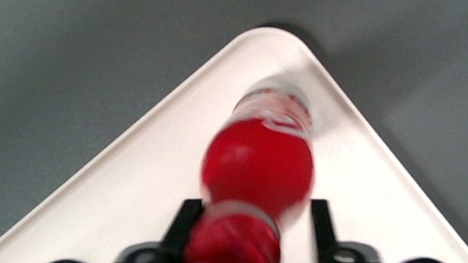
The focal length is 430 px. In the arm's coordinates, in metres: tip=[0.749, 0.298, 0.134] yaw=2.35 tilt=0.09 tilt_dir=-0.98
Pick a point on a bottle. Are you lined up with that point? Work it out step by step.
Bottle: pixel (256, 170)
Going straight down, the gripper lands at: (250, 222)
Error right in the picture ≈ 0.001 m
Error up in the picture ≈ 0.017 m
Picture right, in the arm's axes = (cos(yaw), sin(yaw)) = (cos(2.35), sin(2.35)) = (-0.703, 0.711)
Picture up, in the arm's axes = (-sin(yaw), cos(yaw)) = (-0.711, -0.703)
Move = error right × picture right + error up × picture up = 0.001 × (-0.703, 0.711) + 0.017 × (-0.711, -0.703) = (-0.013, -0.011) m
Target = tip + move = (0.749, 0.298) + (-0.013, -0.011) = (0.736, 0.287) m
Length of the move = √((-0.013)² + (-0.011)²) = 0.017 m
Lined up (within 0.02 m)? 0.017 < 0.02, so yes
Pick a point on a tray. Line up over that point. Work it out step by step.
Tray: pixel (109, 220)
Going straight down, the gripper lands at: (250, 222)
Error right in the picture ≈ -0.135 m
Error up in the picture ≈ -0.073 m
Picture right, in the arm's axes = (cos(yaw), sin(yaw)) = (cos(2.35), sin(2.35)) = (-0.703, 0.711)
Picture up, in the arm's axes = (-sin(yaw), cos(yaw)) = (-0.711, -0.703)
Move = error right × picture right + error up × picture up = -0.135 × (-0.703, 0.711) + (-0.073) × (-0.711, -0.703) = (0.147, -0.045) m
Target = tip + move = (0.749, 0.298) + (0.147, -0.045) = (0.896, 0.253) m
Length of the move = √(0.147² + (-0.045)²) = 0.154 m
Already lined up (within 0.02 m)? 0.154 ≥ 0.02, so no
